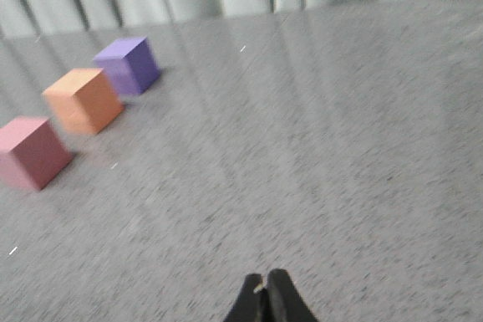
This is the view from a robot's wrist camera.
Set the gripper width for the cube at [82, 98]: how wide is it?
approx. 8.4 centimetres
